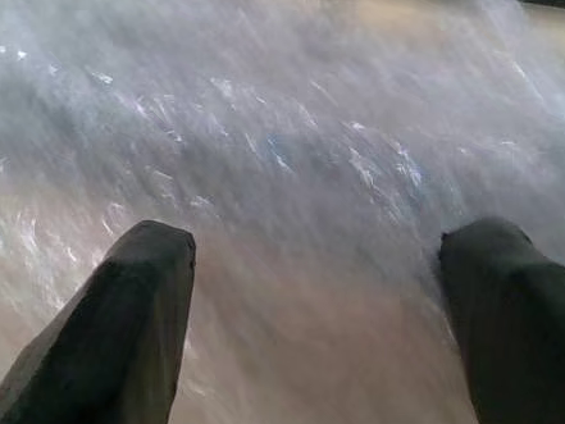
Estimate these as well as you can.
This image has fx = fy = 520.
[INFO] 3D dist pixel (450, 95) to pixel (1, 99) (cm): 10.7
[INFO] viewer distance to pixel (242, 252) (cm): 10.6
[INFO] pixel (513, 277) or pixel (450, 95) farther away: pixel (450, 95)
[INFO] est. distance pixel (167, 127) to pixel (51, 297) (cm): 4.7
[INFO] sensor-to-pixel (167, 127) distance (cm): 11.8
